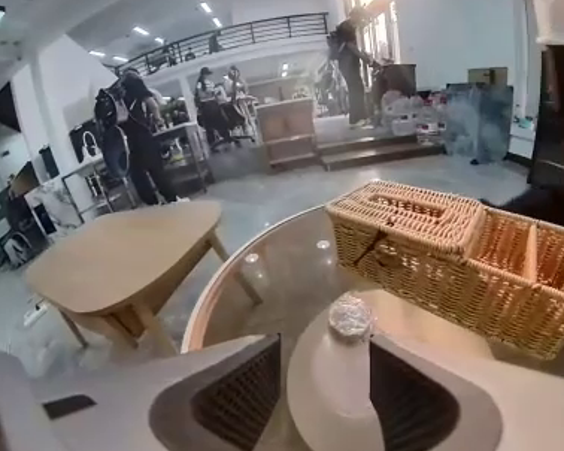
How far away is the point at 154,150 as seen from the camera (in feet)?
7.63

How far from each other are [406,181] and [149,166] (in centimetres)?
261.6

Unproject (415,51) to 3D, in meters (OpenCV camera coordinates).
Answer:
(2.217, -3.132, 2.972)

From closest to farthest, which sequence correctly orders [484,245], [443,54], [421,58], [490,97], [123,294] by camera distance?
[484,245]
[123,294]
[490,97]
[443,54]
[421,58]

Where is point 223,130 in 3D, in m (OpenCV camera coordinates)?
(-0.953, -1.479, 3.443)

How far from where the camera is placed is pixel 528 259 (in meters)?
0.16

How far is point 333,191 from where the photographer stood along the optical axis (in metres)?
1.94

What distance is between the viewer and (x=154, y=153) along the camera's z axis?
2.33 meters

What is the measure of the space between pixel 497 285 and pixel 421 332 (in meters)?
0.40

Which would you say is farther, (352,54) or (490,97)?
(352,54)

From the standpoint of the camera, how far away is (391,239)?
9.69 inches

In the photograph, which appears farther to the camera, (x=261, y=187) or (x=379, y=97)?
(x=379, y=97)

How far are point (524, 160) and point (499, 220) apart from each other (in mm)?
2845

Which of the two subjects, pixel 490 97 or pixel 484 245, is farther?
pixel 490 97

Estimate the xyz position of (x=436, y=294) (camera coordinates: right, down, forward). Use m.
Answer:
(0.186, 0.086, 0.229)

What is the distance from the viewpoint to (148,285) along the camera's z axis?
44.0 cm

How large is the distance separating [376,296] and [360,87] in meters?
3.64

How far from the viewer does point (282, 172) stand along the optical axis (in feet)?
9.24

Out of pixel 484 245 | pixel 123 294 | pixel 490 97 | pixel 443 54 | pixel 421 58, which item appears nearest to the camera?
pixel 484 245

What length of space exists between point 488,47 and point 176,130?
3.81 m

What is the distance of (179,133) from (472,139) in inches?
128.03

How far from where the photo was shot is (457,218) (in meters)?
0.22

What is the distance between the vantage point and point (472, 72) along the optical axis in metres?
1.95
